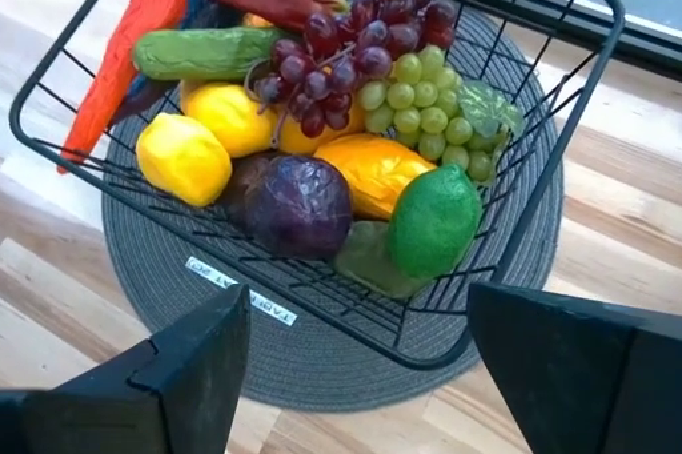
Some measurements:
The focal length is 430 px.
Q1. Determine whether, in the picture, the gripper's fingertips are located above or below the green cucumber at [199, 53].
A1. Below

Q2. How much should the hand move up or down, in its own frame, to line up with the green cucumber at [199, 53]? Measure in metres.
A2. Up: 0.062 m

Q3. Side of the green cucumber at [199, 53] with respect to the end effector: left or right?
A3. Left

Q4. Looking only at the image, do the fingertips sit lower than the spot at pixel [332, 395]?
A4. No

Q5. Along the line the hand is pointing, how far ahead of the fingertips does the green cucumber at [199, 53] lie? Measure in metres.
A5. 0.197 m

